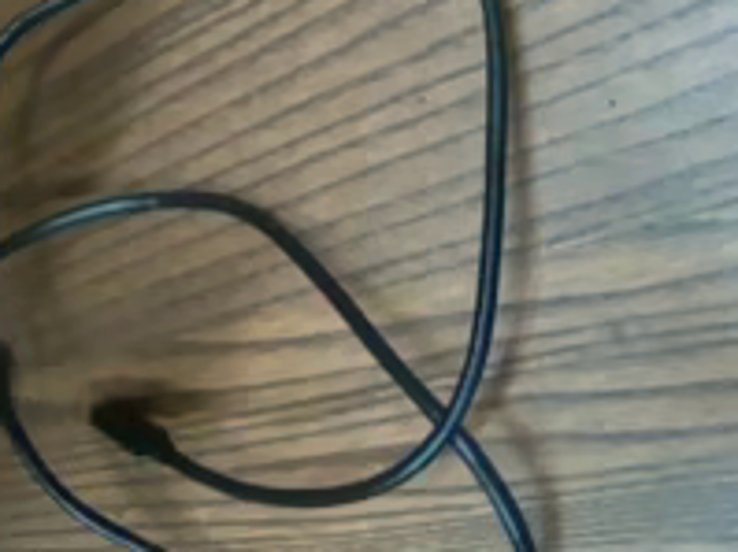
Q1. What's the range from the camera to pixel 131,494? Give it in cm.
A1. 33.6 cm

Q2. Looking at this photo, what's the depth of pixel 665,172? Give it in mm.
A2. 272 mm

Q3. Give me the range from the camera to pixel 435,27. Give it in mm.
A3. 290 mm

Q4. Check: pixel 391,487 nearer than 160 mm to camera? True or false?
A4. false

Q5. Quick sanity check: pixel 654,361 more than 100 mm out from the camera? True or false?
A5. true

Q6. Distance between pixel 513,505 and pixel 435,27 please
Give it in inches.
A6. 4.5 in

